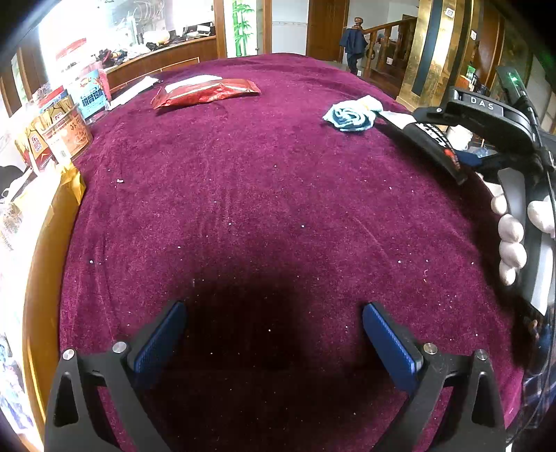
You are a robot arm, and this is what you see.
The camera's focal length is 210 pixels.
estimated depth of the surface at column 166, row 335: 82 millimeters.
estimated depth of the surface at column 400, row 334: 74 millimeters.
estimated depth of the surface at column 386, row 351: 77 millimeters.
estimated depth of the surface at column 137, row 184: 167 millimeters.
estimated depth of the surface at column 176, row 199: 156 millimeters.
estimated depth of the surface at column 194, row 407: 81 millimeters.
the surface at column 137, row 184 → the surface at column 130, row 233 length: 58 millimeters.
